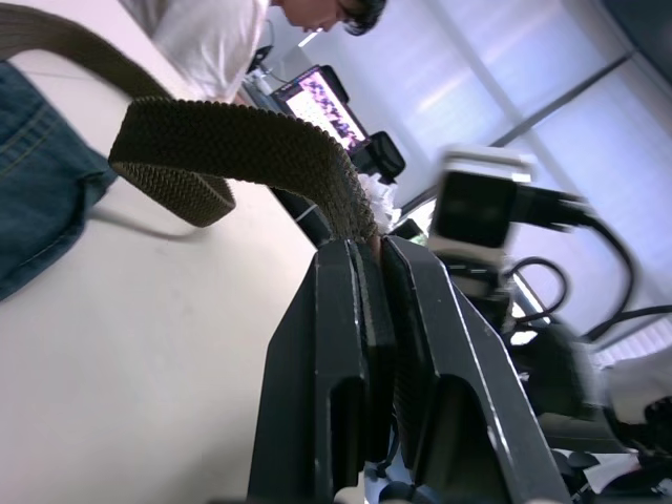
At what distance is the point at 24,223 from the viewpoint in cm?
17.8

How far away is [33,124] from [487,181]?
0.235 metres

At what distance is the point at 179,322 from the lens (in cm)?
22.0

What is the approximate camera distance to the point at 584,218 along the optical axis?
0.647 feet

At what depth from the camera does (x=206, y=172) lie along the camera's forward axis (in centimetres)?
10.3

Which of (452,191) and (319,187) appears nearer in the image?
(319,187)

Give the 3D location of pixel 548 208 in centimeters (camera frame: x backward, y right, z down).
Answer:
(-20.1, 10.6, -2.1)

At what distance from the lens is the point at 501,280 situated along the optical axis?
213mm

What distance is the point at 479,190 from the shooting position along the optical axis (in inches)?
8.16

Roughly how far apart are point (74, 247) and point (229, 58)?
0.736m

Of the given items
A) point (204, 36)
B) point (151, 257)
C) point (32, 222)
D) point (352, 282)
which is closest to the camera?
point (352, 282)

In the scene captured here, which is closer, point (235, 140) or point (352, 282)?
point (352, 282)

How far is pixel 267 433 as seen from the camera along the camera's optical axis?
57mm

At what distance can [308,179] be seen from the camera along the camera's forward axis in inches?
3.99

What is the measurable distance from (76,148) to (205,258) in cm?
10.3

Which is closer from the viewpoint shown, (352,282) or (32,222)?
(352,282)

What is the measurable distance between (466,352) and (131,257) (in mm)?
209

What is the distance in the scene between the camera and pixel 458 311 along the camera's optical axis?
67 millimetres

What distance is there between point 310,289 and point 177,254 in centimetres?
21.6

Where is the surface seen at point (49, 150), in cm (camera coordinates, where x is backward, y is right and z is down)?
(-21.3, -14.7, -5.2)

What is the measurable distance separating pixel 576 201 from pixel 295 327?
0.595 feet

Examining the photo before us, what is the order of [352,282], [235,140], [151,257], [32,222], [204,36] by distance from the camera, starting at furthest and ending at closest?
[204,36] → [151,257] → [32,222] → [235,140] → [352,282]

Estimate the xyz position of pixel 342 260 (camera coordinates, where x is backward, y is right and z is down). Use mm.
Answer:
(-75, 2, 2)
